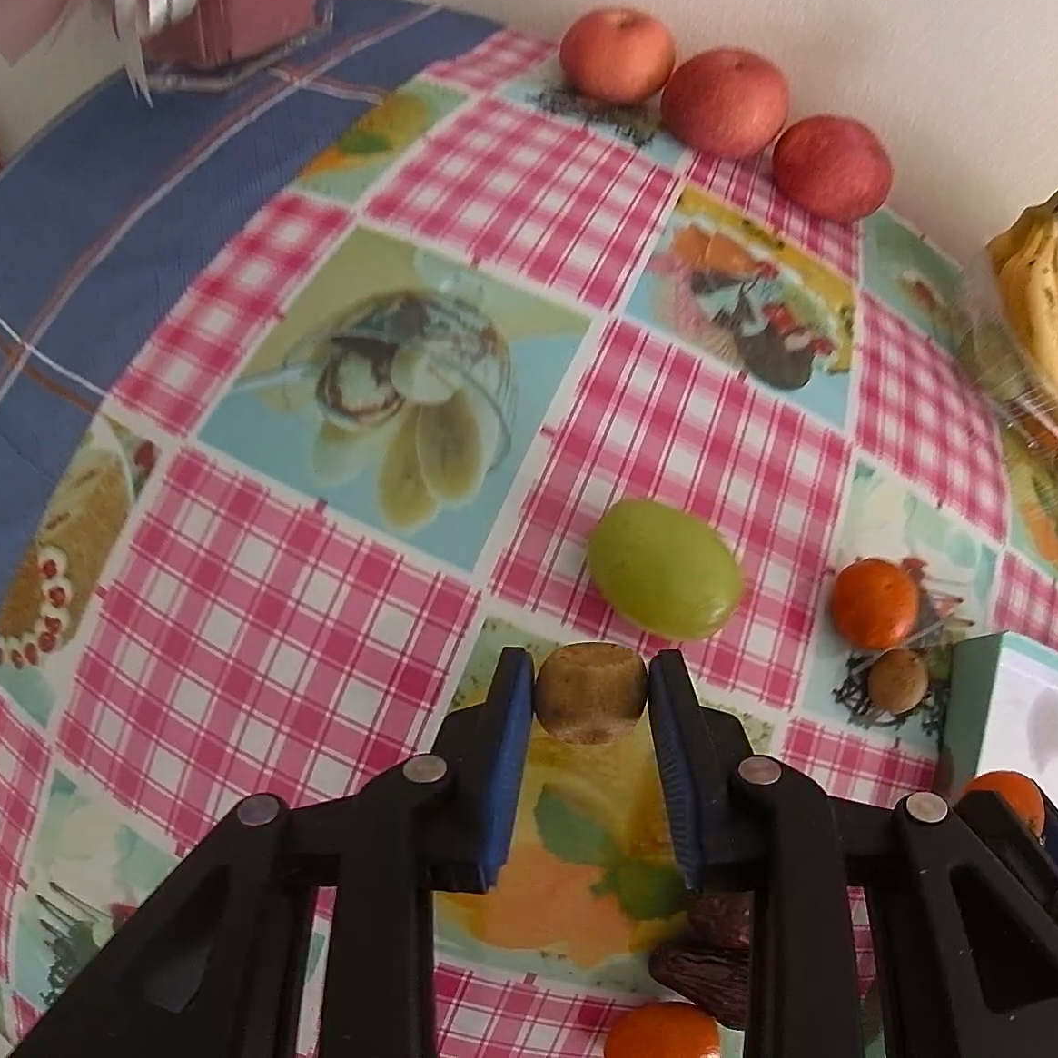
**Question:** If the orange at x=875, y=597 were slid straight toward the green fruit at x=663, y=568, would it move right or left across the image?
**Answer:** left

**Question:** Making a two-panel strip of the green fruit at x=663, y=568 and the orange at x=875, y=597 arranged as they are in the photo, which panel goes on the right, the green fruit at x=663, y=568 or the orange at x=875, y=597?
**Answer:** the orange

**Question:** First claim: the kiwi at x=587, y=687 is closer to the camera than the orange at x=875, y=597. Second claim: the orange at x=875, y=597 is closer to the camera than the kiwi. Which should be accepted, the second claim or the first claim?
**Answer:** the first claim

